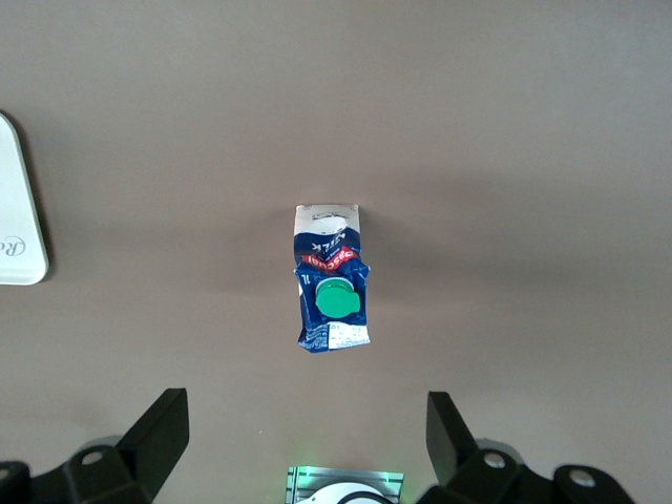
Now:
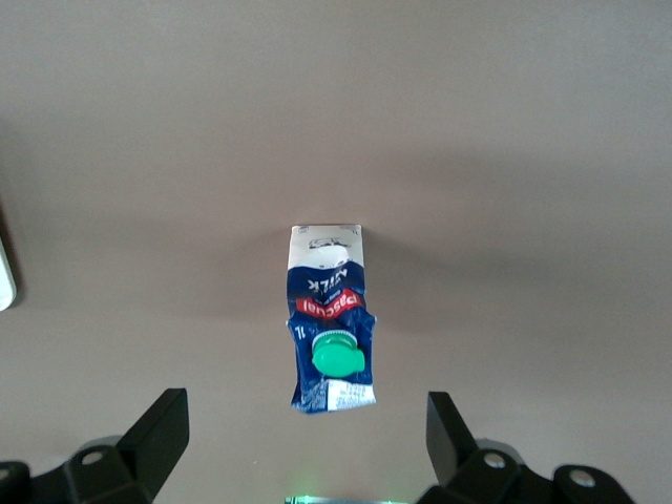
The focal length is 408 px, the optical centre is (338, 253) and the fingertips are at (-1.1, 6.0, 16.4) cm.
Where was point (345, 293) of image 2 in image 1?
[344, 249]
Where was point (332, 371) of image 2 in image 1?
[332, 313]
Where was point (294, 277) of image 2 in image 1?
[300, 240]
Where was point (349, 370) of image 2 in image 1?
[346, 311]
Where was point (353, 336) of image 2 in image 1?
[350, 282]
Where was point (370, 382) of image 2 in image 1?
[364, 323]
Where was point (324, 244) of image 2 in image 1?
[326, 216]
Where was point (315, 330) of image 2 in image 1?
[318, 276]
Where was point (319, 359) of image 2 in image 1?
[321, 301]
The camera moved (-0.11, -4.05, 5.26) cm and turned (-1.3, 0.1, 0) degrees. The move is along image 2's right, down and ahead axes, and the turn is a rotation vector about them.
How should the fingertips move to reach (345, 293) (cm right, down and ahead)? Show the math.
In image 1: (344, 249)
Lens distortion: small
With the camera's turn undone = (344, 249) rotated by (1.3, -0.1, 0) degrees = (343, 240)
Parallax in y = 240 − 293 = -53 px
Pixels from centre = 240 − 253 = -13 px
Depth = (focal length × move down − pixels from centre × move ahead) / parallax = (408 × (-4.05) − (-13) × 5.26) / (-53) = (-1652.4 − (-68.38)) / (-53) = -1584.02 / (-53) = 29.9 cm
Right of the camera = (x − centre x) × depth / focal length = (345 − 338) × 29.9 / 408 = 0.5 cm
Down from the camera = (y − centre y) × depth / focal length = (293 − 253) × 29.9 / 408 = 2.9 cm
Offset = (right, down, depth) − fingertips = (0.5, 2.9, 29.9) − (-1.1, 6.0, 16.4) = (1.6, -3.1, 13.5) cm
Between the fingers? no
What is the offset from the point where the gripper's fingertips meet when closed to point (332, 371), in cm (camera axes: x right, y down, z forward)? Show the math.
In image 1: (332, 313)
Lens distortion: small
With the camera's turn undone = (332, 313) rotated by (1.3, -0.1, 0) degrees = (331, 304)
Parallax in y = 304 − 371 = -67 px
Pixels from centre = 304 − 253 = 51 px
Depth = (focal length × move down − pixels from centre × move ahead) / parallax = (408 × (-4.05) − 51 × 5.26) / (-67) = (-1652.4 − 268.26) / (-67) = -1920.66 / (-67) = 28.7 cm
Right of the camera = (x − centre x) × depth / focal length = (332 − 338) × 28.7 / 408 = -0.4 cm
Down from the camera = (y − centre y) × depth / focal length = (371 − 253) × 28.7 / 408 = 8.3 cm
Offset = (right, down, depth) − fingertips = (-0.4, 8.3, 28.7) − (-1.1, 6.0, 16.4) = (0.7, 2.3, 12.3) cm
Between the fingers? no
